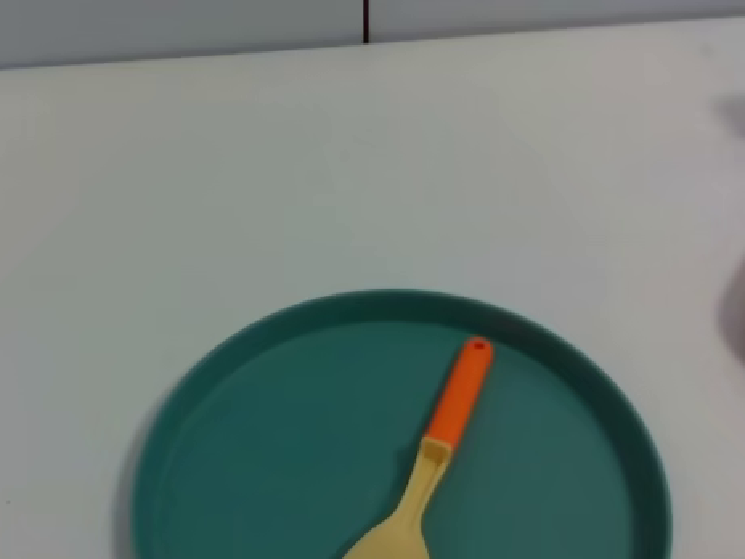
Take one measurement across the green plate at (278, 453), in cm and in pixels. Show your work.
Real size ~ 22.3 cm
Opposite edges: (134, 521), (670, 521)
Apparent size = 670 - 134 = 536 px
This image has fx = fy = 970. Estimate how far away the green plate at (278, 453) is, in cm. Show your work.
Depth = focal length * real size / apparent size = 970 * 22.3 / 536 = 40.4 cm
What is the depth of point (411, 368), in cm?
47.6
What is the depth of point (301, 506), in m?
0.428
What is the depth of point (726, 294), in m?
0.507
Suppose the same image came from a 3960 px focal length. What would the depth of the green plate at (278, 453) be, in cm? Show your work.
Depth = focal length * real size / apparent size = 3960 * 22.3 / 536 = 164.8 cm
